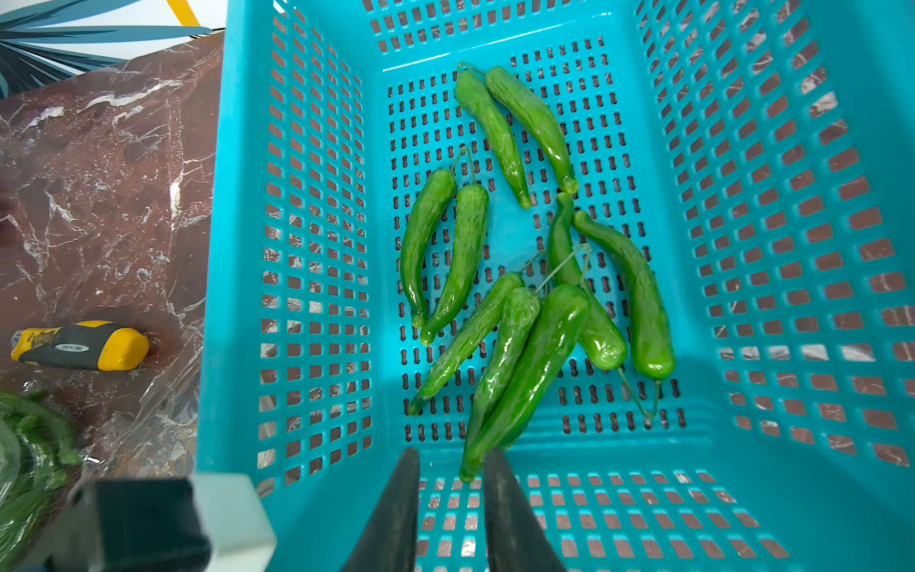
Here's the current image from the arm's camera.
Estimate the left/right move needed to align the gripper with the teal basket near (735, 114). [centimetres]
13.7 right
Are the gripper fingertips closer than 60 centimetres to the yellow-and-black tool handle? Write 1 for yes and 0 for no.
1
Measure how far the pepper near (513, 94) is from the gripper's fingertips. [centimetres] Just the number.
20.9
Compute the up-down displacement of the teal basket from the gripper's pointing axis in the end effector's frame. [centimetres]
8.6 up
